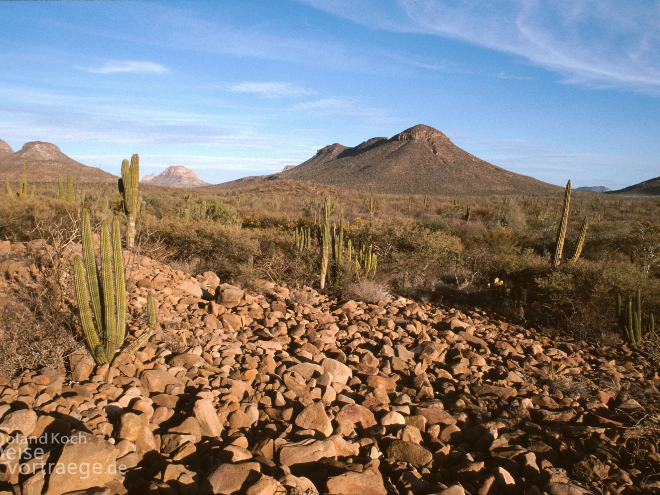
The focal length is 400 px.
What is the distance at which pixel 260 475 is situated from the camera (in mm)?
2697

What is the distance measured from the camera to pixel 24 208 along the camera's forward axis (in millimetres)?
10799

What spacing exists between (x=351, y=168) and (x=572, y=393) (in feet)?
223

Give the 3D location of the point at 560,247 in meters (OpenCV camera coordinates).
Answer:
(5.53, -0.01, 9.92)

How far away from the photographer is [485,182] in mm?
61191

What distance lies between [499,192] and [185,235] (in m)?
54.2

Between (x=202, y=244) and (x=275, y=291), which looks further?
(x=202, y=244)

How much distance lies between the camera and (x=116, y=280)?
4.37 metres

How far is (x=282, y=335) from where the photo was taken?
593cm

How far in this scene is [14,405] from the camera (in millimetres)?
3167

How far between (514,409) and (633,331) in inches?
154

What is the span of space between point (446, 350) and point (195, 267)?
19.6 ft

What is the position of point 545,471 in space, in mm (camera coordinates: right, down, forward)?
(1807, 1877, 3456)

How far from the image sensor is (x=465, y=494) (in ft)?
10.0

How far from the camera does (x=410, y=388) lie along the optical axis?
15.8 feet

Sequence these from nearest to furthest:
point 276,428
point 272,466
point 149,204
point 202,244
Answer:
point 272,466 < point 276,428 < point 202,244 < point 149,204

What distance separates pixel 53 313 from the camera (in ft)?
15.0

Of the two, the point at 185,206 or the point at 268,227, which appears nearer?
the point at 268,227

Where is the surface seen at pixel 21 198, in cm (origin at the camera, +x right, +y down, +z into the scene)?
(-1060, -170, 1346)

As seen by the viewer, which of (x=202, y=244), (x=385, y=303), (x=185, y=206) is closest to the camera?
(x=385, y=303)

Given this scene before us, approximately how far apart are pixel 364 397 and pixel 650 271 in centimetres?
972

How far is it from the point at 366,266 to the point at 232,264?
3260 mm

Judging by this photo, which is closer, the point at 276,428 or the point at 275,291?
the point at 276,428
